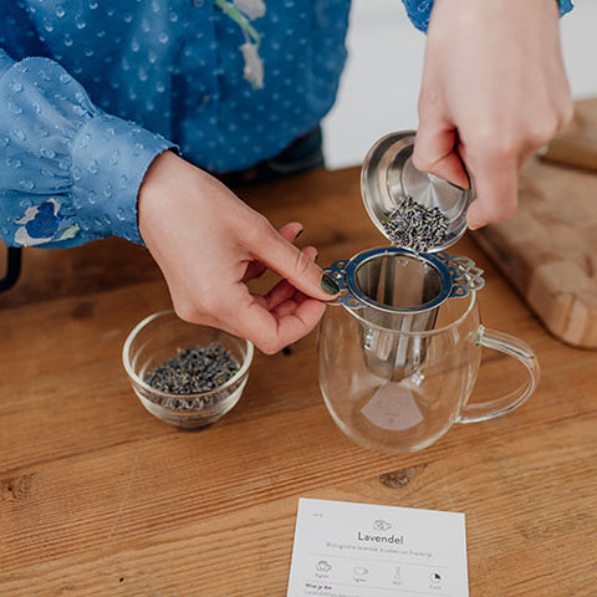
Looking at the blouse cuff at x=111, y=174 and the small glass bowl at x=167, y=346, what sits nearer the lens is the blouse cuff.
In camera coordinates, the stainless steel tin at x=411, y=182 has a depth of 0.56 meters.
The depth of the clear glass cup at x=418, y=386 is 0.55 meters.
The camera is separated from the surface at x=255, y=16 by 0.62 meters.
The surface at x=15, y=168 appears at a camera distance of 0.54 meters.
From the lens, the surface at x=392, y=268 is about 0.54 meters away.
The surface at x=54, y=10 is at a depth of 0.56 meters.
